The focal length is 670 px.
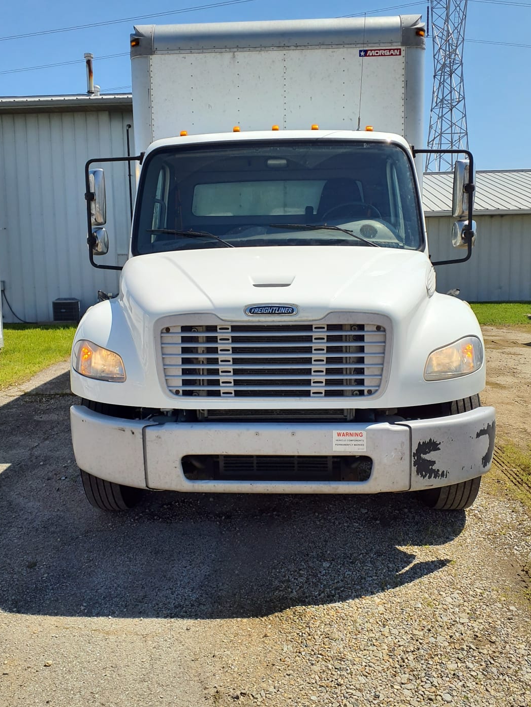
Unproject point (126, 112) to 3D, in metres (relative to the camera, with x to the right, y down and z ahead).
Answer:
(-2.94, -5.10, 14.06)

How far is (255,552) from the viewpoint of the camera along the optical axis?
3751 millimetres

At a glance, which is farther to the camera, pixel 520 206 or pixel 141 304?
pixel 520 206

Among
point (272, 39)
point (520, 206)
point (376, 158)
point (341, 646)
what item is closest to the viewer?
point (341, 646)

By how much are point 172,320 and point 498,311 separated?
15.2 m

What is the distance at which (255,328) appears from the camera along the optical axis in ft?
11.5

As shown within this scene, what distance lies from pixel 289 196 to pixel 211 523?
7.40 ft

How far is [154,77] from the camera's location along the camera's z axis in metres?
5.72

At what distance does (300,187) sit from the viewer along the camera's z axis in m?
4.69

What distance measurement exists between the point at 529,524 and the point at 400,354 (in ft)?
4.93

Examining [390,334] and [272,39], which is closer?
[390,334]

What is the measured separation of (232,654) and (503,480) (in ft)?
9.09

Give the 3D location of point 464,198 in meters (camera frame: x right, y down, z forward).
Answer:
(1.50, -1.17, 5.08)

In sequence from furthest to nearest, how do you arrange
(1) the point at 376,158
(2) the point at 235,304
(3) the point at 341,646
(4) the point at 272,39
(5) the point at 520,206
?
(5) the point at 520,206 > (4) the point at 272,39 > (1) the point at 376,158 > (2) the point at 235,304 > (3) the point at 341,646

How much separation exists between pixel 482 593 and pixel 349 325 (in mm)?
1457

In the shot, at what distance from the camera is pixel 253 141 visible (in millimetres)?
4788

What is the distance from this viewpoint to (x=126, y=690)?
261cm

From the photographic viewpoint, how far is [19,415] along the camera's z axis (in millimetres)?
6798

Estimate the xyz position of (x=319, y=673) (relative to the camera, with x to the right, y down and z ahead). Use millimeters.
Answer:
(214, 1273, 2705)

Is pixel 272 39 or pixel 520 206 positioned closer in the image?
pixel 272 39

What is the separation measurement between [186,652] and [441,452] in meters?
1.59

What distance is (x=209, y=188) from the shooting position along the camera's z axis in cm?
471

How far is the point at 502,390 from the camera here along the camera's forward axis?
7940 millimetres
